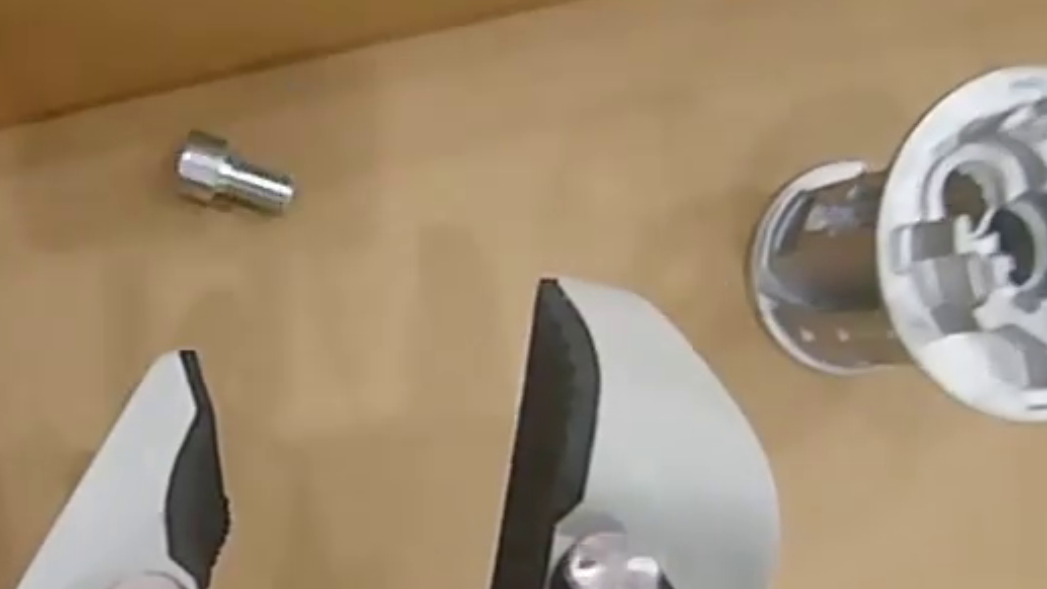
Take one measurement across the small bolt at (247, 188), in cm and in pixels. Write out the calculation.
Actual span ≈ 2.2 cm
Edges: (177, 154), (286, 208)
Span in pixels = √((286 - 177)² + (208 - 154)²) = 122 px
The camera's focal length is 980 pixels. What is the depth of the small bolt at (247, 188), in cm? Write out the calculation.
Depth = focal length · actual span / span in pixels = 980 · 2.2 / 122 = 17.7 cm
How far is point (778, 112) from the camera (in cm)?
20.1
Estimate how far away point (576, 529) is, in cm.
9.2
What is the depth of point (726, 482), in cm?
9.4
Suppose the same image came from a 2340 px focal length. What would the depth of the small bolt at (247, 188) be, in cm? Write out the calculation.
Depth = focal length · actual span / span in pixels = 2340 · 2.2 / 122 = 42.2 cm
